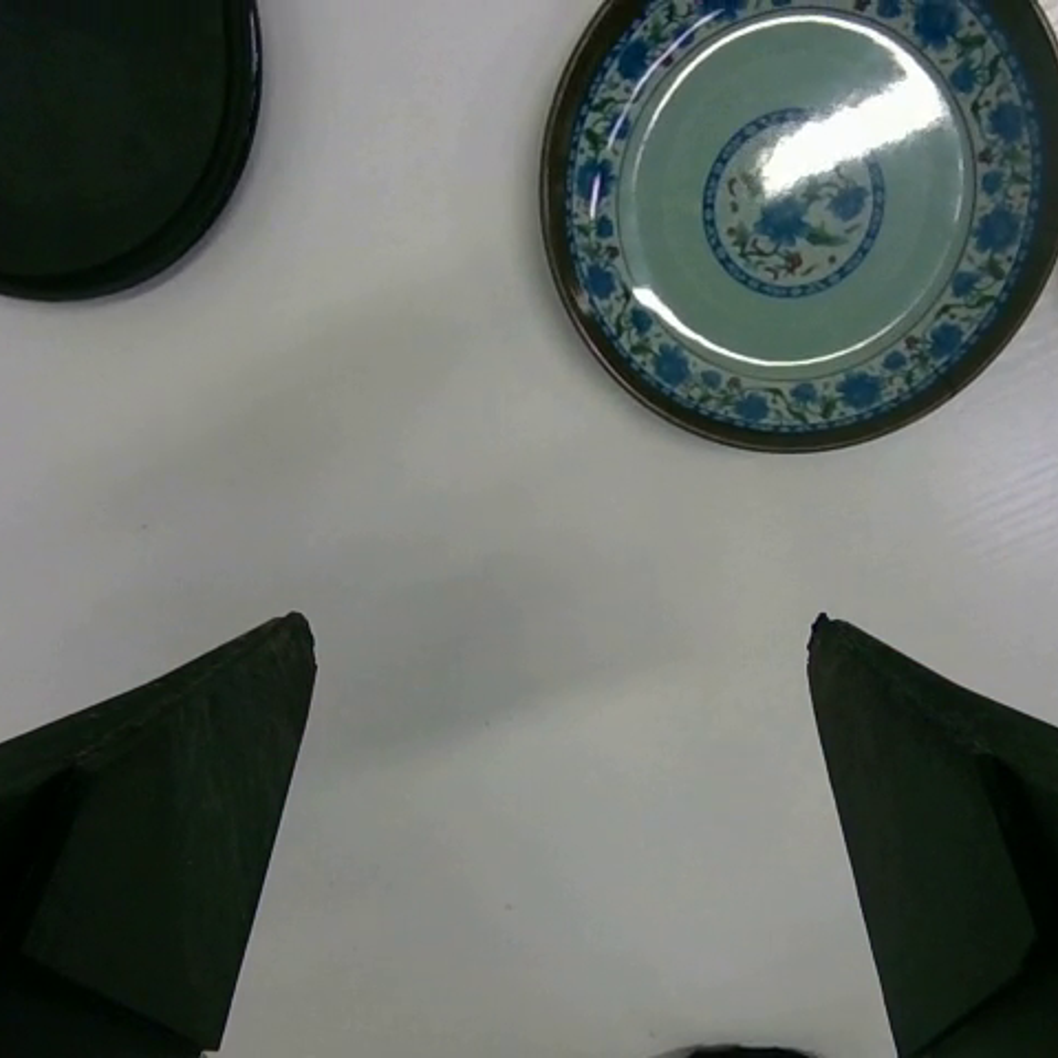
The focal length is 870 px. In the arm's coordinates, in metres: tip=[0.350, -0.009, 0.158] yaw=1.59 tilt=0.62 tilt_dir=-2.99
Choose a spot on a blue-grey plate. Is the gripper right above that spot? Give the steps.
Blue-grey plate: pixel (810, 210)
Where the gripper would land: (618, 472)
Offset right in the picture: about 0.059 m
Offset up in the picture: about 0.082 m
Picture right, in the arm's axes = (cos(yaw), sin(yaw)) = (cos(1.59), sin(1.59)) = (-0.019, 1.000)
Picture up, in the arm's axes = (-sin(yaw), cos(yaw)) = (-1.000, -0.019)
Move = offset right * picture right + offset up * picture up = 0.059 * (-0.019, 1.000) + 0.082 * (-1.000, -0.019) = (-0.083, 0.057) m
Target = tip + move = (0.350, -0.009) + (-0.083, 0.057) = (0.267, 0.048) m
Length of the move = sqrt((-0.083)^2 + 0.057^2) = 0.101 m
Lined up (within 0.02 m)? 0.101 >= 0.02, so no
